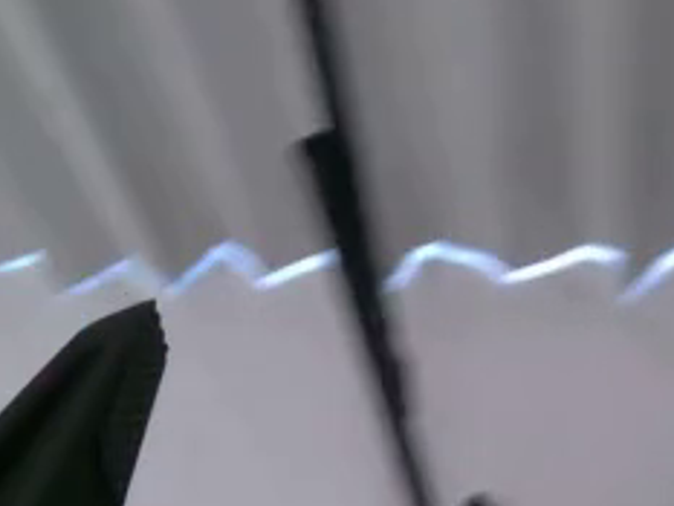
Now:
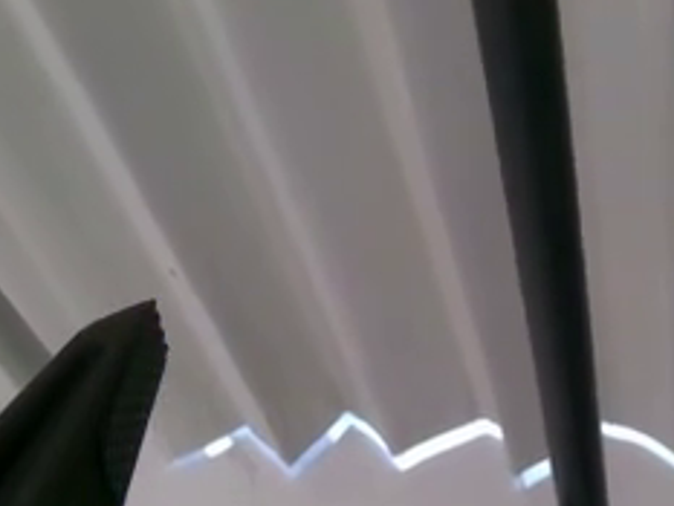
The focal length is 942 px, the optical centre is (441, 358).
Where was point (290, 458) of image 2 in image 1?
[173, 277]
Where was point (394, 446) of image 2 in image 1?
[264, 269]
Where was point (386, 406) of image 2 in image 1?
[257, 237]
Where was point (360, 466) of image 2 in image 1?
[233, 286]
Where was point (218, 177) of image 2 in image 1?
[94, 2]
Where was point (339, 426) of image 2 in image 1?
[217, 252]
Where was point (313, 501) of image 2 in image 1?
[195, 324]
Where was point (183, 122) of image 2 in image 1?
out of view
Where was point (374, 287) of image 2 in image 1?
[238, 112]
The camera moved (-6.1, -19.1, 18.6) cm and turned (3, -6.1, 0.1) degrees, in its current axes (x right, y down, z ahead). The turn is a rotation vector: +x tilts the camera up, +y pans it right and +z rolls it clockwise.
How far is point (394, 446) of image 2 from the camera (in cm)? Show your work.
In image 1: (264, 269)
Lens distortion: small
Corrected for the turn = (264, 269) rotated by (-3, 6.1, -0.1) degrees = (367, 320)
Shift in y = 320 - 446 = -126 px
Pixels from centre = 320 - 358 = -38 px
Depth = (focal length * move down - pixels from centre * move ahead) / shift = (942 * (-19.1) - (-38) * 18.6) / (-126) = (-17992.2 - (-706.8)) / (-126) = -17285.4 / (-126) = 137.2 cm
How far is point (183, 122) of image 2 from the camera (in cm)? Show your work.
In image 1: out of view, so can't triangulate
Depth by eye ≈ 106.5 cm
